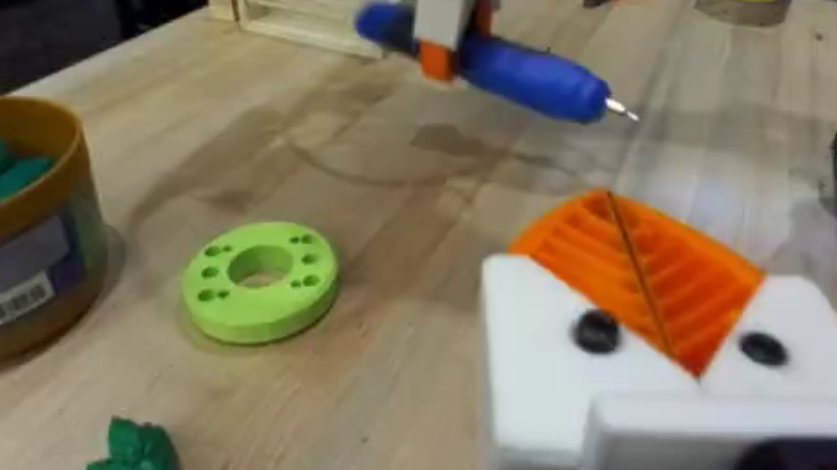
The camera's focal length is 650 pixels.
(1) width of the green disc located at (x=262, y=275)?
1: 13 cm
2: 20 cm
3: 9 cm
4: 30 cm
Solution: 3
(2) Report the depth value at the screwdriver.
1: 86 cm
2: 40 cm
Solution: 2
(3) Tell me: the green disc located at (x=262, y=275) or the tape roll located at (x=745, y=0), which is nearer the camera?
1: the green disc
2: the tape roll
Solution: 1
